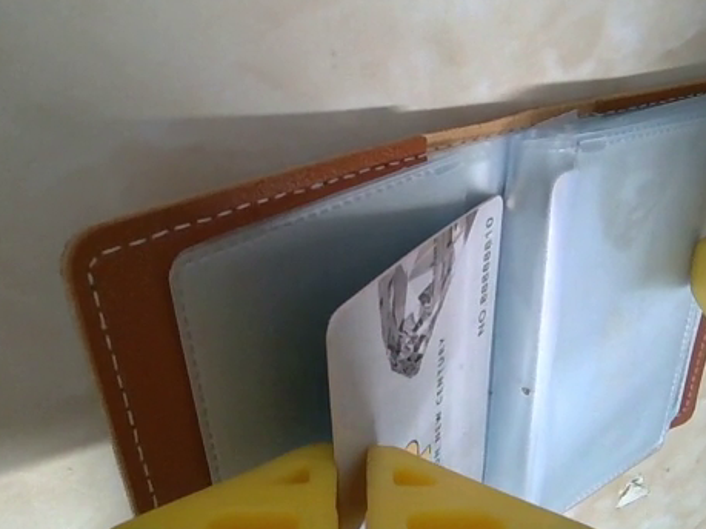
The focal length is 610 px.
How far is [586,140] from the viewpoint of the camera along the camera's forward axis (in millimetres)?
107

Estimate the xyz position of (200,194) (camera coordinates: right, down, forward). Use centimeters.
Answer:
(-2.3, -1.0, 9.0)

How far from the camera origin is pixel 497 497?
74 millimetres

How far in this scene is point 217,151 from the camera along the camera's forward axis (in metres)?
0.089

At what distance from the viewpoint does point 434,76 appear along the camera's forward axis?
101mm

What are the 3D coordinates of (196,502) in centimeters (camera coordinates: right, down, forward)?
(-1.9, 2.8, 7.2)

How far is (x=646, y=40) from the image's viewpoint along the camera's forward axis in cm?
12.2

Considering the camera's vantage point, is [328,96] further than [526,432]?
No

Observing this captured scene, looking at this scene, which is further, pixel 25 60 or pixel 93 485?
pixel 93 485

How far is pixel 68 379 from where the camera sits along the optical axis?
0.299 feet

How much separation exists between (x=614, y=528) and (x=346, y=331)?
165 millimetres

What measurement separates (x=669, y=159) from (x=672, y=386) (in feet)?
0.231

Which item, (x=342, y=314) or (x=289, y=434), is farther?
(x=289, y=434)

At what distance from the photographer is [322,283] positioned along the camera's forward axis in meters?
0.100

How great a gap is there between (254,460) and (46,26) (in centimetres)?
7.5

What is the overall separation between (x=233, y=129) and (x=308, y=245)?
2.1 centimetres

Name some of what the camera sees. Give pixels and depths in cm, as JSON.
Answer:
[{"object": "white card", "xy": [420, 328], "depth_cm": 10.2}, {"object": "desk", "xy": [328, 5], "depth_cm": 8.8}, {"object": "open wallet", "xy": [120, 343], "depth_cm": 9.0}]

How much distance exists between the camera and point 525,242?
11.4 cm
